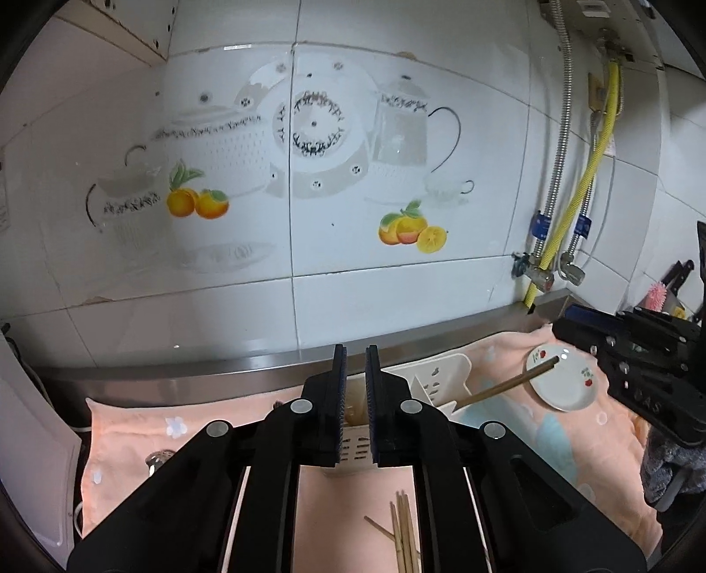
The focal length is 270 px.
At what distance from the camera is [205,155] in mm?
203

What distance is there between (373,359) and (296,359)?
253 millimetres

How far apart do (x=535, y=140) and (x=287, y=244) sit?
0.391 m

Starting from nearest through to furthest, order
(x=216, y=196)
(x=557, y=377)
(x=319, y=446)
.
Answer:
(x=319, y=446) < (x=216, y=196) < (x=557, y=377)

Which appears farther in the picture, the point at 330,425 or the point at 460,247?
the point at 460,247

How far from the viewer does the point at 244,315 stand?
11.85 inches

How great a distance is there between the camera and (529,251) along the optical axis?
41.1 cm

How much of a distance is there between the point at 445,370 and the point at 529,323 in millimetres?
311

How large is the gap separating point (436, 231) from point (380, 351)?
0.589 feet

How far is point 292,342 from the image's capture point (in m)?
0.344

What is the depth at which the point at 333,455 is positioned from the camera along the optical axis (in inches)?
2.46

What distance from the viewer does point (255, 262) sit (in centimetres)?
27.5

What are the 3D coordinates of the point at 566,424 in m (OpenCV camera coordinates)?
(0.387, 0.256, 0.336)

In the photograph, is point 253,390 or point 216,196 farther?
point 253,390

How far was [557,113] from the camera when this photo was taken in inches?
11.46

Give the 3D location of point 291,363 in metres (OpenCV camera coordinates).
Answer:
(-0.082, 0.101, 0.331)

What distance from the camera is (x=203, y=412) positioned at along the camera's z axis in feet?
1.009

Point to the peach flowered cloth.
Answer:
(574,441)
